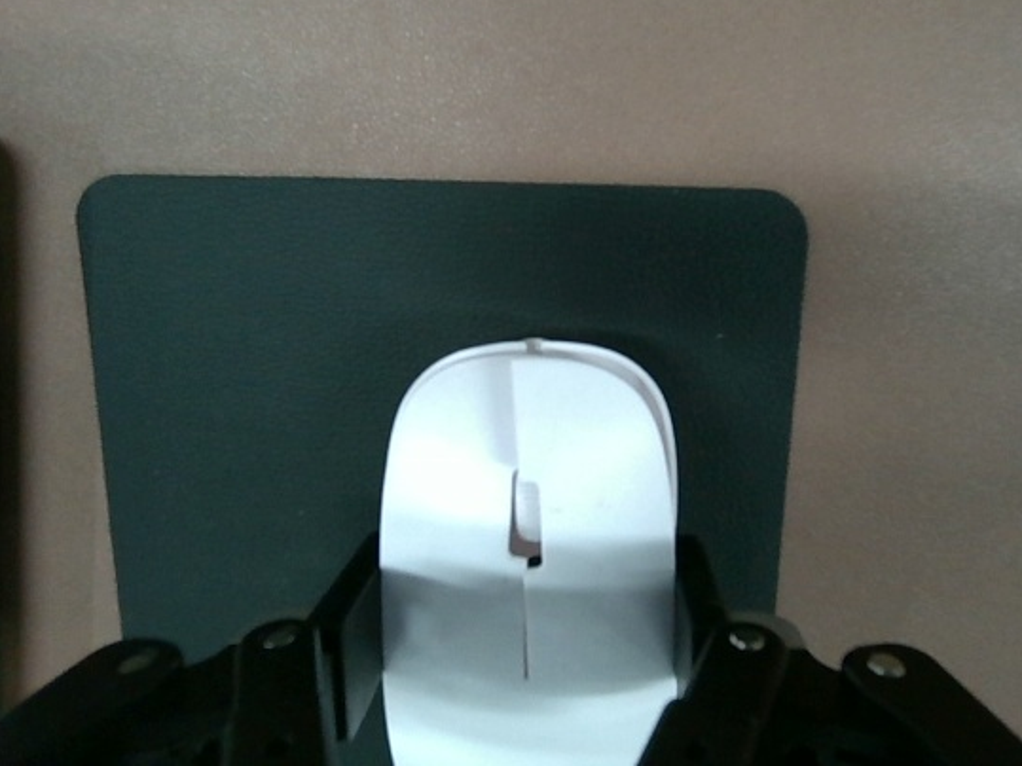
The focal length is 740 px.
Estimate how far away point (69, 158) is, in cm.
15.8
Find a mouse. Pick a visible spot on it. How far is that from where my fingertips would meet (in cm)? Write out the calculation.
Where the fingertips would meet: at (532, 596), depth ≈ 16.4 cm
Mouse: at (528, 548), depth ≈ 13.1 cm
Ahead = object depth − fingertip depth = 13.1 − 16.4 = -3.3 cm
Right of the fingertips ≈ 0.1 cm
Down from the fingertips ≈ -2.1 cm
Distance = √(ahead² + right² + down²) = √((-3.3)² + 0.1² + (-2.1)²) = 3.9 cm
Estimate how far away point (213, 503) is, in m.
0.17
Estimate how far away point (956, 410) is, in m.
0.16
